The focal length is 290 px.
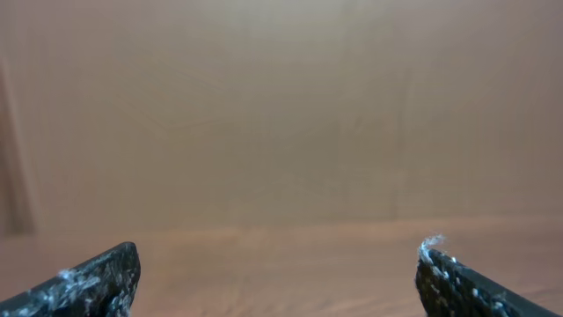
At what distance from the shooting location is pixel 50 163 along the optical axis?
60.7 cm

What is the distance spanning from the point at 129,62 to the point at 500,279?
2.493ft

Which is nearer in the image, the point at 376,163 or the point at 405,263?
the point at 405,263

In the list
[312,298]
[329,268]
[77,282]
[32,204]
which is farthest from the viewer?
[32,204]

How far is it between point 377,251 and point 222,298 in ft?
0.948

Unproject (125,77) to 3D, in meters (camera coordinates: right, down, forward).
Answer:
(-0.316, -0.165, 0.571)

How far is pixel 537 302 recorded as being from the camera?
397mm

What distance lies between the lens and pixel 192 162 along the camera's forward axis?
0.620 meters

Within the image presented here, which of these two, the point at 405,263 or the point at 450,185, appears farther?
the point at 450,185

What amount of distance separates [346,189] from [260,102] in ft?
0.898

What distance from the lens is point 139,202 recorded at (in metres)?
0.636

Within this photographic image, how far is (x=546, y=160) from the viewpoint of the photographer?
66.6cm

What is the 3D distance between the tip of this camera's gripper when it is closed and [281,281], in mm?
390

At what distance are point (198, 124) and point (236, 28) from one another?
207mm

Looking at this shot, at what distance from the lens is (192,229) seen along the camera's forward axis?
625 millimetres

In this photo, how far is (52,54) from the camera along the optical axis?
0.554 metres

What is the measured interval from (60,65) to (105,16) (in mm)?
135

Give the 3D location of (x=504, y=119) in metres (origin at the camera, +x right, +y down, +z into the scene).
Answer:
(0.499, -0.089, 0.636)

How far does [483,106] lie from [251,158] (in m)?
0.526

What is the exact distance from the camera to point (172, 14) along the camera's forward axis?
54.7 cm

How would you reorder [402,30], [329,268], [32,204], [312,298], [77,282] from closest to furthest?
[77,282] < [312,298] < [329,268] < [402,30] < [32,204]

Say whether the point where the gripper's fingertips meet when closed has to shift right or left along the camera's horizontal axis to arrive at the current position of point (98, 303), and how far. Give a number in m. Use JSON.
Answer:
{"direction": "left", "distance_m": 0.049}

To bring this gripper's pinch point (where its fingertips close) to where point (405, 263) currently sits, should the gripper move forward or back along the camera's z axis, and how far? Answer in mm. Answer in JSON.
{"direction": "forward", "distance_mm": 392}

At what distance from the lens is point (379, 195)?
2.178ft

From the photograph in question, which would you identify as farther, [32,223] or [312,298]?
[32,223]

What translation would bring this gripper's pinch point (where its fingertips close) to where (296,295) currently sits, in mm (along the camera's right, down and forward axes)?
(22, 167, 324)

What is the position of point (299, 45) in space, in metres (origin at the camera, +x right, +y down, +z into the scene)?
(0.034, -0.228, 0.573)
